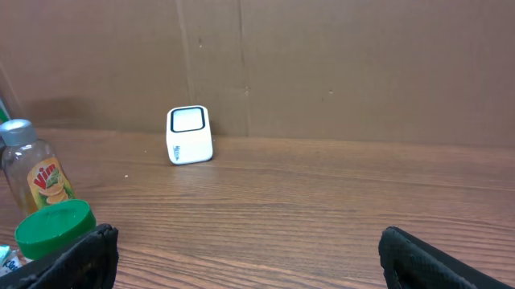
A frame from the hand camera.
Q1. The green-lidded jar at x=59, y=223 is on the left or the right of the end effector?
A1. With respect to the fingers, the green-lidded jar at x=59, y=223 is located on the left.

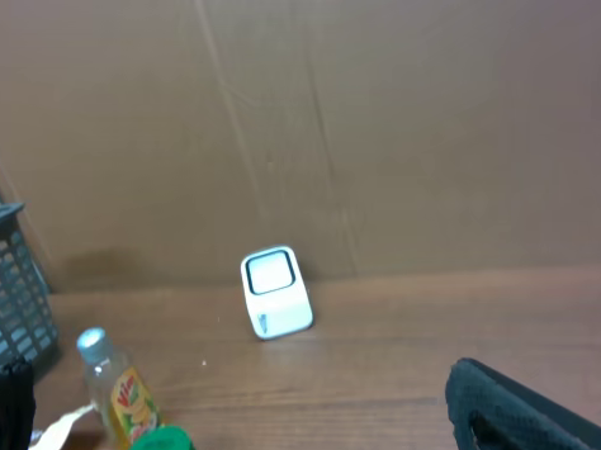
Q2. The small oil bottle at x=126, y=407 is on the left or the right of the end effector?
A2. With respect to the fingers, the small oil bottle at x=126, y=407 is located on the left.

